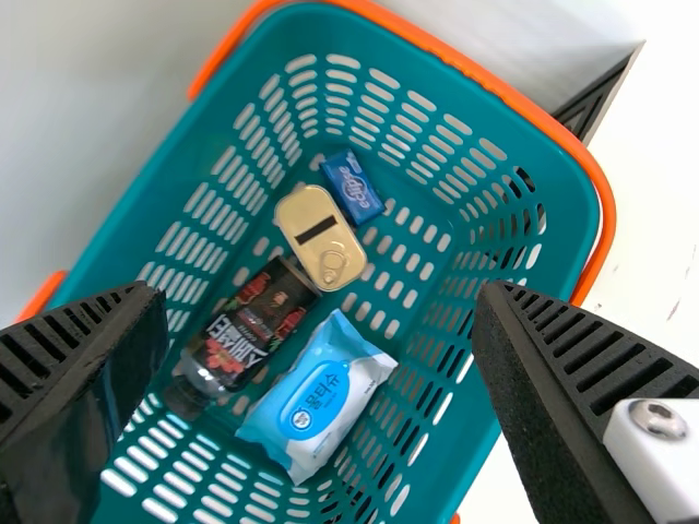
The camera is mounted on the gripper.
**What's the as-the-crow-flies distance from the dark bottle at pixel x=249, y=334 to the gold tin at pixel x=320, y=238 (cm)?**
11

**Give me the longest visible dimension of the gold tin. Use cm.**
10

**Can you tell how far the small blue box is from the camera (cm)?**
44

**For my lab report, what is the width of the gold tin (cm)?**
6

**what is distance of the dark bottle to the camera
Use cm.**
37

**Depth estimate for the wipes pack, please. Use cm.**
38

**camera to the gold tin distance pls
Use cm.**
41

